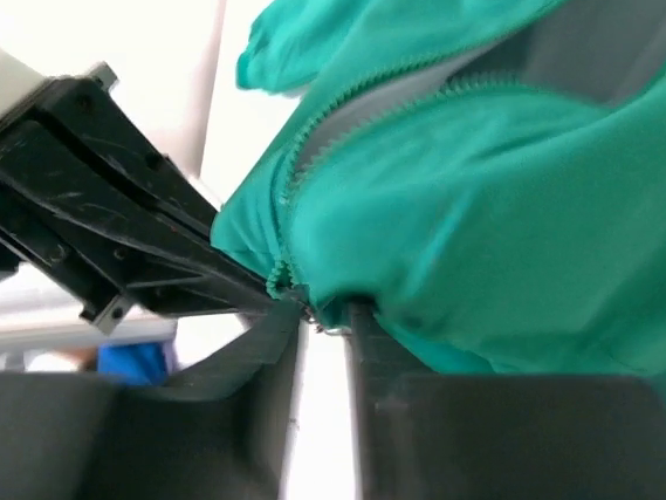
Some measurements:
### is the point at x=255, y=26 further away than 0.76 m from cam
no

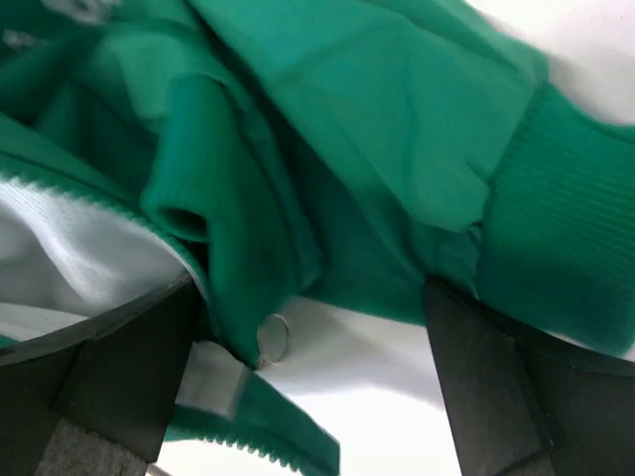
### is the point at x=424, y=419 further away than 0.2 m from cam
no

